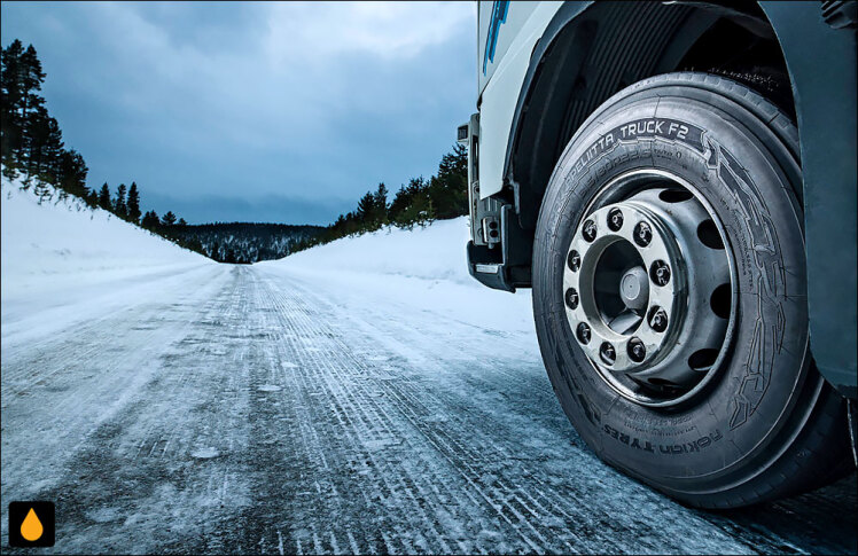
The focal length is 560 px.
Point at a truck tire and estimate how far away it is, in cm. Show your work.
Pixel: (685, 296)
Edge pixels: (644, 83), (726, 506)
Size in the image = √((726 − 644)² + (506 − 83)²) = 431 px
Actual size ≈ 102.0 cm
Distance = focal length × actual size ÷ size in the image = 560 × 102.0 ÷ 431 = 132.5 cm
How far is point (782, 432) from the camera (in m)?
1.211
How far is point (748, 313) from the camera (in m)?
1.252
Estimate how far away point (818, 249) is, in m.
1.163
